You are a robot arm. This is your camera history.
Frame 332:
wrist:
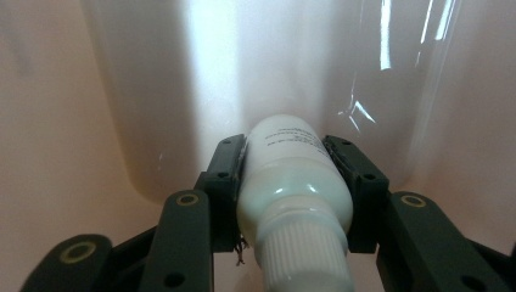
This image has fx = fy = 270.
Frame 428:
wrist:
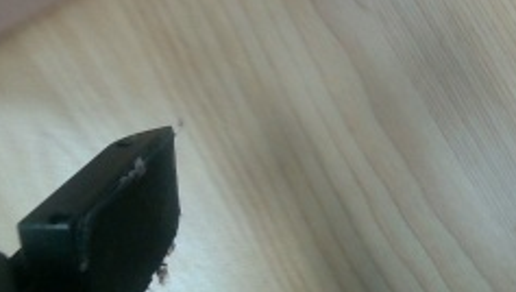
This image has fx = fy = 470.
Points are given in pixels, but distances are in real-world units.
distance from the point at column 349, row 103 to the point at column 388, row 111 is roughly 1.6 centimetres
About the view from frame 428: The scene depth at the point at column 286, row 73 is 18.3 centimetres.
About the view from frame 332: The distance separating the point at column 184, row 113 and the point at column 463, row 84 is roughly 12.2 centimetres.
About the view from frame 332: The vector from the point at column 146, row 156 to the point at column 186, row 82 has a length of 4.4 centimetres.
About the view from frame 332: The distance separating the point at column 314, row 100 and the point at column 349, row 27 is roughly 3.2 centimetres.
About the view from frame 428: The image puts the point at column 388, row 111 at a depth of 18.2 centimetres.
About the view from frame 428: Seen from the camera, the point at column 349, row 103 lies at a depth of 18.2 centimetres.
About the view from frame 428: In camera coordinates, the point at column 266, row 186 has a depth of 18.2 centimetres.
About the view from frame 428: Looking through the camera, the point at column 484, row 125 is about 18.1 centimetres away.
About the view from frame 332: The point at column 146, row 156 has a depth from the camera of 13.0 centimetres.
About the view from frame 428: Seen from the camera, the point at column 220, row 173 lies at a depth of 18.2 centimetres.
